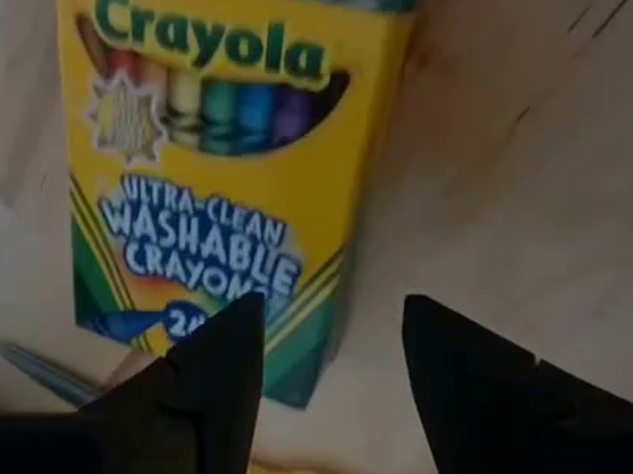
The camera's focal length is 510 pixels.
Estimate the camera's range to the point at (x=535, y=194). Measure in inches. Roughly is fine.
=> 5 in
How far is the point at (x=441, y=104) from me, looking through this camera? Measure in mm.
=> 117 mm
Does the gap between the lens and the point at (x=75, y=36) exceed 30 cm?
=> No
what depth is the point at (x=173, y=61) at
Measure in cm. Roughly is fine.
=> 10 cm
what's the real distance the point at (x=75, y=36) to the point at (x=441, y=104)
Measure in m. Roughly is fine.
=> 0.08 m
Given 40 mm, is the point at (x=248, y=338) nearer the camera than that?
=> No
